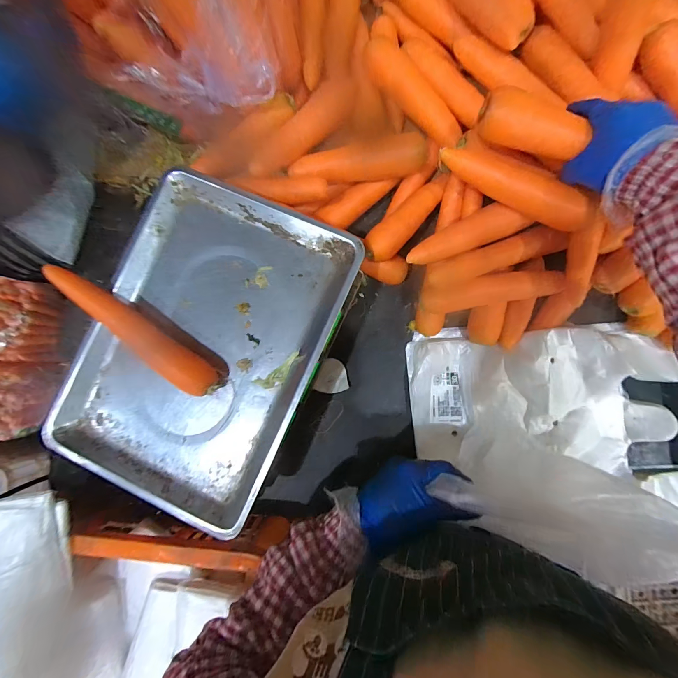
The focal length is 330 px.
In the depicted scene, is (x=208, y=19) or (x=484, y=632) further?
(x=208, y=19)

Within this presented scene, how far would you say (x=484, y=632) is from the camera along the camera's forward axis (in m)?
0.188

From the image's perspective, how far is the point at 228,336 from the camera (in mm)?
365

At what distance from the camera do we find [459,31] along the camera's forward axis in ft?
1.319

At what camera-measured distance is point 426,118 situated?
14.84 inches

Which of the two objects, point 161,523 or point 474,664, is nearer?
point 474,664

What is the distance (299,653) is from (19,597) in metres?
0.317

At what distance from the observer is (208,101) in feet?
1.240

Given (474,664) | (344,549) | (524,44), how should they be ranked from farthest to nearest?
(524,44) > (344,549) > (474,664)

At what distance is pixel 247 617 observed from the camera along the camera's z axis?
28.3 centimetres

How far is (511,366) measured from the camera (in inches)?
16.14

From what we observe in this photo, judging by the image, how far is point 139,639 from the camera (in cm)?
37.6

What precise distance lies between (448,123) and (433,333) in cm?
24.3

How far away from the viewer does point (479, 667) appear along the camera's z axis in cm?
17.3

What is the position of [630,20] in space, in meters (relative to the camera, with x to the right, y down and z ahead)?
(0.272, -0.297, 0.307)

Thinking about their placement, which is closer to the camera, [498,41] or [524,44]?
[498,41]

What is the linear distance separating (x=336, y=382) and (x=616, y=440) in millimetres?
356

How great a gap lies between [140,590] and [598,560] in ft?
1.649

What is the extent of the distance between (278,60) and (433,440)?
0.484 m

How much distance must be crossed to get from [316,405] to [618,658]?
1.101 feet

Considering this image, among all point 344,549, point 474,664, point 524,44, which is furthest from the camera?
point 524,44

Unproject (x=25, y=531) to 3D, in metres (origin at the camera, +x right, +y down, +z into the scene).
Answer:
(-0.314, 0.193, 0.330)

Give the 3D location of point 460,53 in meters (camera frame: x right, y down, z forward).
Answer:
(0.136, -0.319, 0.368)
